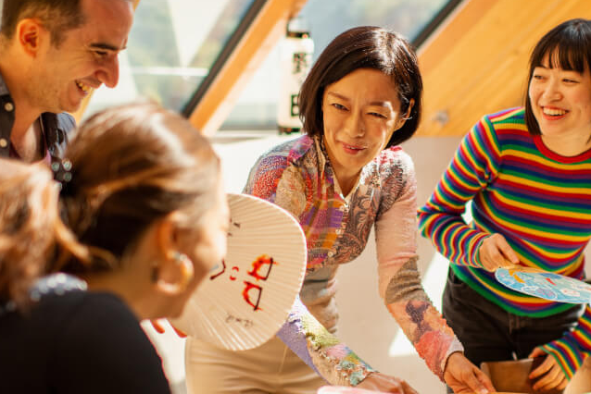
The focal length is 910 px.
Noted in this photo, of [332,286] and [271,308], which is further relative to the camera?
[332,286]

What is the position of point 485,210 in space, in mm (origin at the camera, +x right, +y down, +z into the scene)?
(555, 38, 2619)

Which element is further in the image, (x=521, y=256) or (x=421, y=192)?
(x=421, y=192)

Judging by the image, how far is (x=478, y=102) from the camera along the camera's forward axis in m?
4.12

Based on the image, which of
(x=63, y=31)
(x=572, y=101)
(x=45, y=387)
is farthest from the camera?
(x=572, y=101)

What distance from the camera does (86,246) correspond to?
3.51 feet

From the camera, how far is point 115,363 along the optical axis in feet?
3.11

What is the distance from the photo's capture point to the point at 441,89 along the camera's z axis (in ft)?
13.1

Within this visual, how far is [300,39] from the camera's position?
3.54 metres

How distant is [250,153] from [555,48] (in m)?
1.74

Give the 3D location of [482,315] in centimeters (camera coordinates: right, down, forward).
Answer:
(56, 35, 266)

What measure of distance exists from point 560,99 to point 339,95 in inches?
26.5

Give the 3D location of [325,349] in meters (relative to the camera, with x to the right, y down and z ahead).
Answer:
(0.06, 0.32, 1.87)

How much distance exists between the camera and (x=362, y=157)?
2.13 meters

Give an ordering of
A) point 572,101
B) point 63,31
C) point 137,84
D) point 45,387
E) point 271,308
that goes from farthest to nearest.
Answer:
point 137,84, point 572,101, point 63,31, point 271,308, point 45,387

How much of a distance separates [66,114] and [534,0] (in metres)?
2.21

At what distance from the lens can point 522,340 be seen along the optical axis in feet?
8.51

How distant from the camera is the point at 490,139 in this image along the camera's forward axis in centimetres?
256

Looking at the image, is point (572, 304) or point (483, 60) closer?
point (572, 304)

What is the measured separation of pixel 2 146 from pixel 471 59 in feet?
7.86

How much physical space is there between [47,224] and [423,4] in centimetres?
310

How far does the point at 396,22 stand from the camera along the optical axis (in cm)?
395

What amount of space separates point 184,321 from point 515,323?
4.04ft
